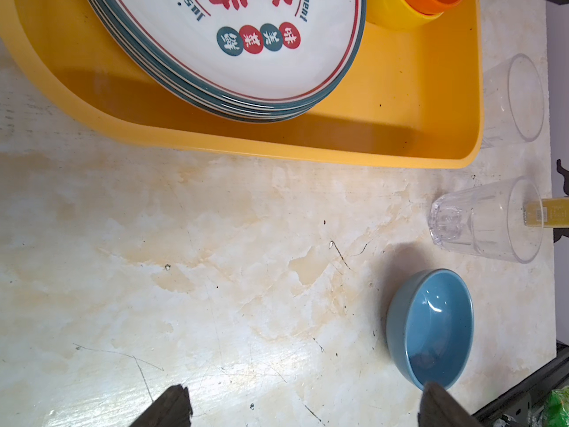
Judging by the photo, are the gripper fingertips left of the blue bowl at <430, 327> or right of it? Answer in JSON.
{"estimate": "left"}
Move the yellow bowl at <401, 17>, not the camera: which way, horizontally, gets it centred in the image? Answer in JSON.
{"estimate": "left"}
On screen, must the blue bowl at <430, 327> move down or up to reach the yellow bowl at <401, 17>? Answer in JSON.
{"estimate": "up"}
